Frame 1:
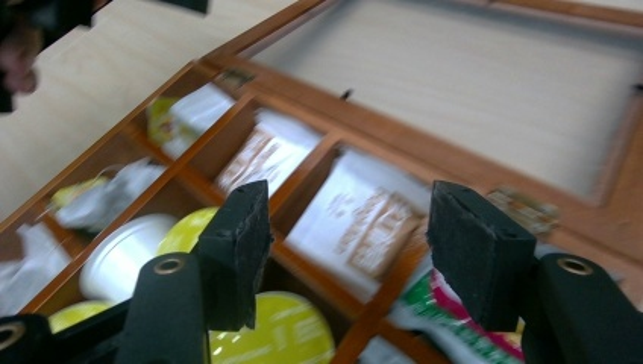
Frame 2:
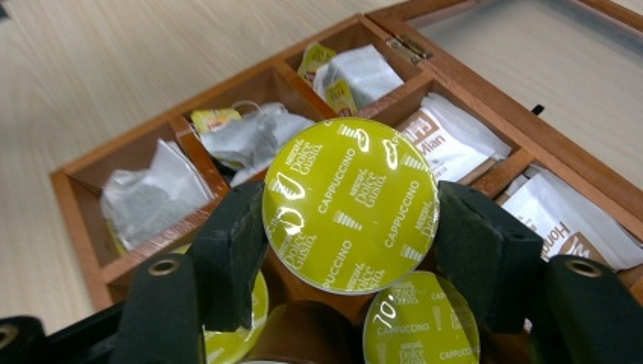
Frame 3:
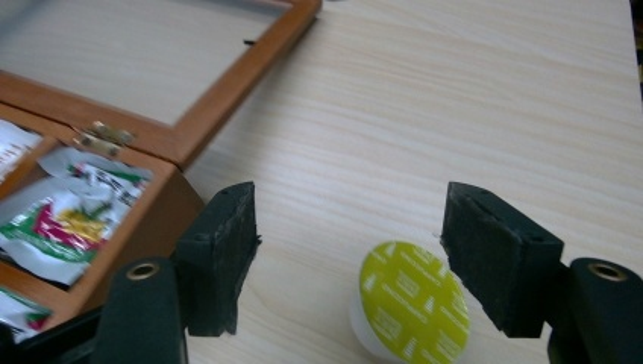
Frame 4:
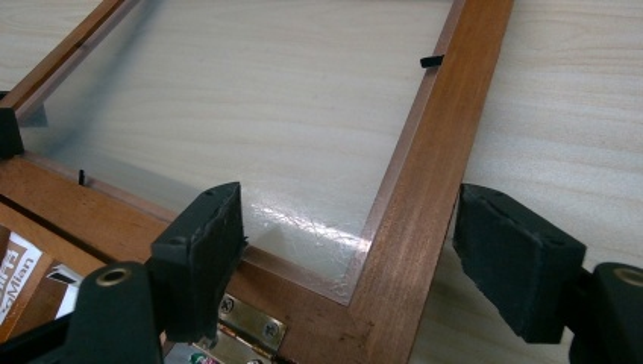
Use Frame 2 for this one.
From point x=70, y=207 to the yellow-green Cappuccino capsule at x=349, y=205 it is 135mm.
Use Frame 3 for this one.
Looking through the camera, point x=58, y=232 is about 140mm away.
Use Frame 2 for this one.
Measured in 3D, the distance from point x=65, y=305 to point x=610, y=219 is 265mm.
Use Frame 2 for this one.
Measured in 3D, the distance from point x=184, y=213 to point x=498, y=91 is 172mm.
